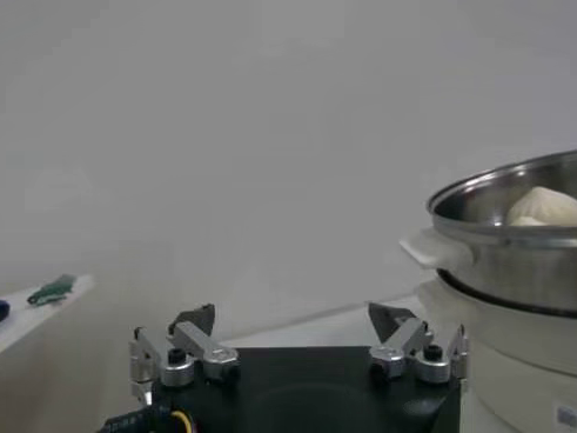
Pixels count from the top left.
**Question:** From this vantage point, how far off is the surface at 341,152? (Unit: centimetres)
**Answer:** ~66 cm.

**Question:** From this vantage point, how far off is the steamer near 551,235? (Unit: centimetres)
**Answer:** ~29 cm.

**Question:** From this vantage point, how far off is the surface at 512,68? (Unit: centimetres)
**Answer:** ~65 cm.

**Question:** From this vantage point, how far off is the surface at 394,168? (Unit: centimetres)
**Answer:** ~67 cm.

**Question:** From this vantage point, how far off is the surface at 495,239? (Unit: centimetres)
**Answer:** ~32 cm.

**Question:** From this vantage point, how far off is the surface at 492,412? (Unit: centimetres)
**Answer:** ~41 cm.

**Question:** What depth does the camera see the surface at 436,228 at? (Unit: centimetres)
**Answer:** ~39 cm.

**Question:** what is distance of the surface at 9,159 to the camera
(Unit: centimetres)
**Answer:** ~61 cm.

